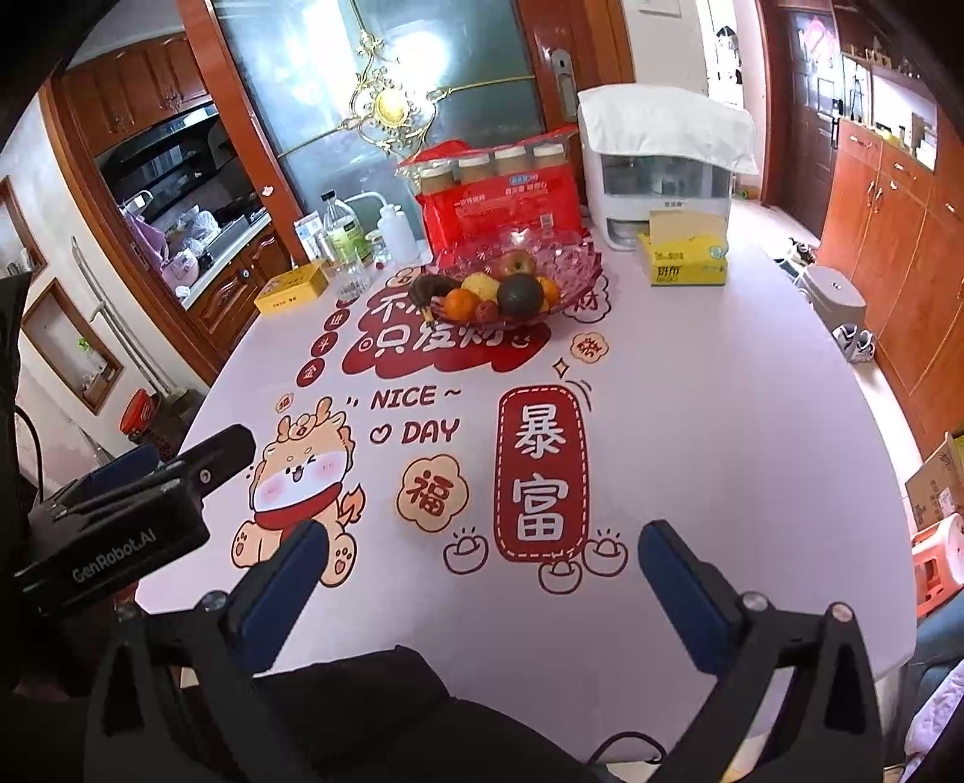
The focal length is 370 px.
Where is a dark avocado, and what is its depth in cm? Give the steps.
Pixel: (519, 296)
Endpoints: (496, 297), (543, 297)
Span in the image = 543 - 496 = 47 px
Real span ~ 5.4 cm
Depth = focal length * real span / span in the image = 370 * 5.4 / 47 = 42.5 cm
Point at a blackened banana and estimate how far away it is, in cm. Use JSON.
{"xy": [429, 288], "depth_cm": 46.7}
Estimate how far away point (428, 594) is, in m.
0.318
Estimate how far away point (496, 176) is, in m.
0.522
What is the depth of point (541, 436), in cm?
39.6
